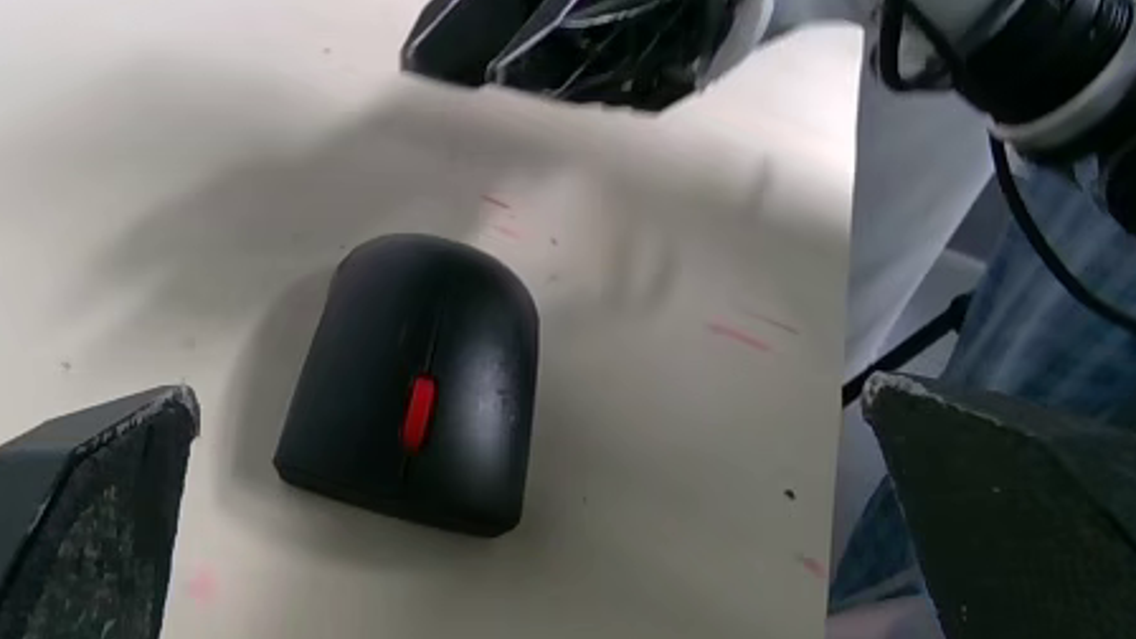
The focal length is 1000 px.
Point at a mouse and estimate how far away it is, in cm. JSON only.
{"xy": [406, 427], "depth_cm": 21.9}
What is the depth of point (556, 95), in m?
0.292
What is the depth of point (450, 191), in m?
0.342
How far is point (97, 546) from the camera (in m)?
0.076
